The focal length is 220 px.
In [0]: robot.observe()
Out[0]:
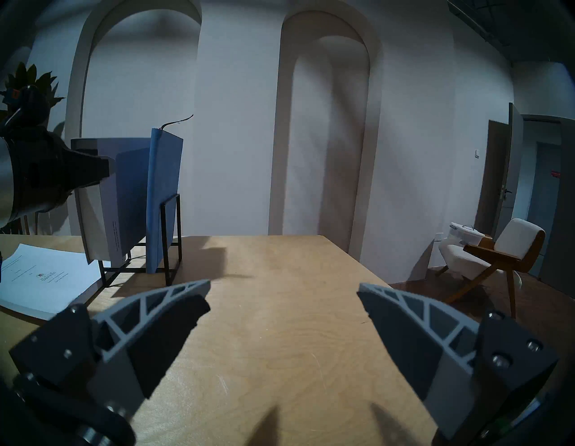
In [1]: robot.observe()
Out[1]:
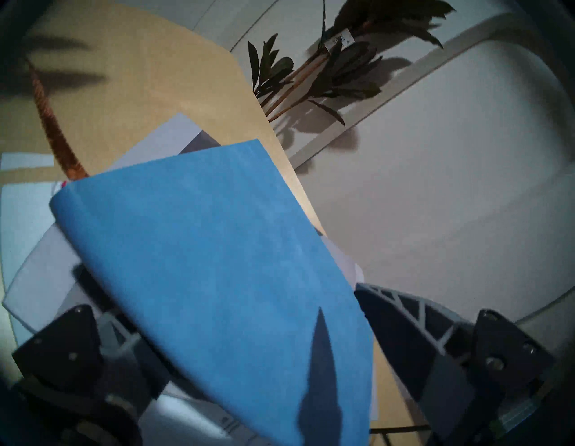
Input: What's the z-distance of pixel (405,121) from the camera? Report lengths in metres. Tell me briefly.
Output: Looks like 1.12 metres.
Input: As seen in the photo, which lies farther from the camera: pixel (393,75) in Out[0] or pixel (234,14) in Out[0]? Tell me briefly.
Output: Probably pixel (393,75) in Out[0].
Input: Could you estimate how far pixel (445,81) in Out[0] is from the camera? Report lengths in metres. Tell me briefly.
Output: About 1.63 metres from the camera.
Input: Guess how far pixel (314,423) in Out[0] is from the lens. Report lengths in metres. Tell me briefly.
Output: It's about 0.16 metres away.
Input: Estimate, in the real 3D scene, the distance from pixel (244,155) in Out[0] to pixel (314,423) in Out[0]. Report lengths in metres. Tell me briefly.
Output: roughly 1.36 metres
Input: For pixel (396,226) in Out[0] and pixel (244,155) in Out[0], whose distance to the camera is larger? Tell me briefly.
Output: The more distant is pixel (396,226) in Out[0].
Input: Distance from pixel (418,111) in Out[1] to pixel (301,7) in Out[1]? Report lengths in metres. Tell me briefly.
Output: Around 1.17 metres, point to point.
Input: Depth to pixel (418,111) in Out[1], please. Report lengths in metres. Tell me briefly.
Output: 1.07 metres from the camera.
